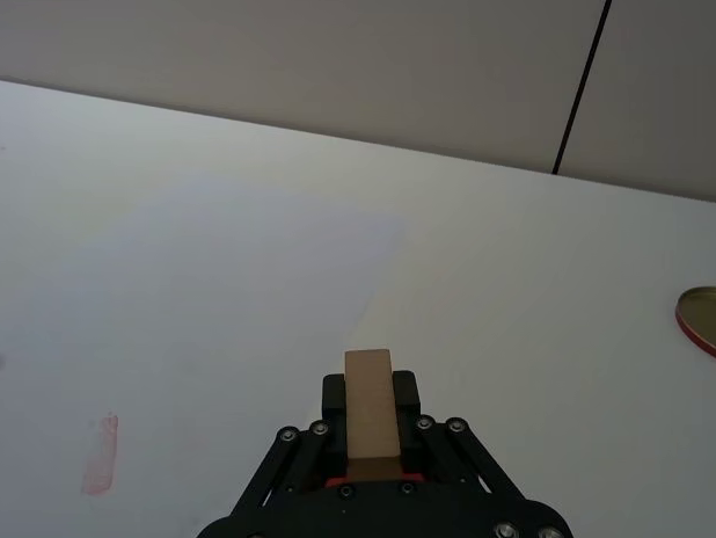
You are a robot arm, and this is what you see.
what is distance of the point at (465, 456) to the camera 13.8 centimetres
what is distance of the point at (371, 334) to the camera 27.9 centimetres
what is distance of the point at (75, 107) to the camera 51.2 centimetres
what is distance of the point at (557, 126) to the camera 39.1 centimetres
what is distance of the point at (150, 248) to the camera 33.3 centimetres
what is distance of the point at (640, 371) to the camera 26.0 centimetres
